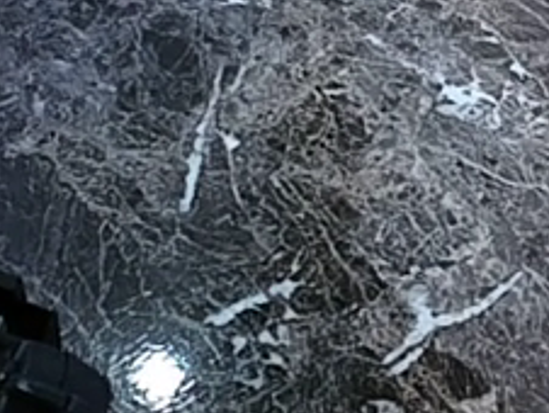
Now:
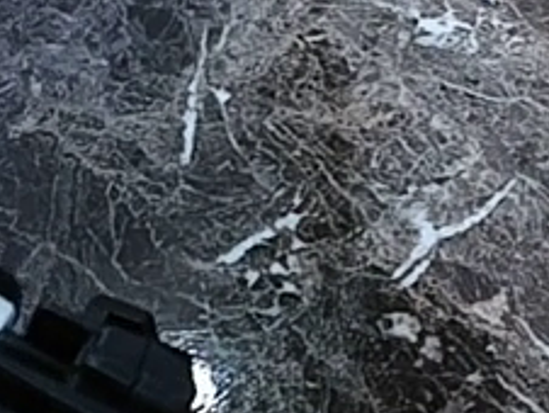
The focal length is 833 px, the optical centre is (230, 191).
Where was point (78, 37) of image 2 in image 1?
[88, 57]
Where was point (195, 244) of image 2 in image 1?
[184, 299]
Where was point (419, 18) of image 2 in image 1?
[443, 84]
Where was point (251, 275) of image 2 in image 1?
[238, 341]
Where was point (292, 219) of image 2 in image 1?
[288, 287]
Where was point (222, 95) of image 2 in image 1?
[230, 142]
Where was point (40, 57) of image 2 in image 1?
[46, 72]
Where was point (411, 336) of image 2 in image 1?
out of view
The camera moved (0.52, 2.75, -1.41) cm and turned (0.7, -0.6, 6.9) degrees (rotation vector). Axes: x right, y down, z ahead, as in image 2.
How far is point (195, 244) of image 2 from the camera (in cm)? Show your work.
In image 1: (184, 299)
Lens distortion: small
Corrected for the turn = (184, 299) rotated by (-0.7, 0.6, -6.9) degrees = (207, 314)
Disparity in y = 314 - 244 = 70 px
Pixels from centre = 314 - 191 = 123 px
Depth = (focal length · move down - pixels from centre · move ahead) / disparity = (833 · 2.75 - 123 · (-1.41)) / 70 = (2290.75 - (-173.43)) / 70 = 2464.18 / 70 = 35.2 cm
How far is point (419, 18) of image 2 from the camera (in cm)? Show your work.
In image 1: (443, 84)
Lens distortion: too large to triangulate
Depth ≈ 40.0 cm
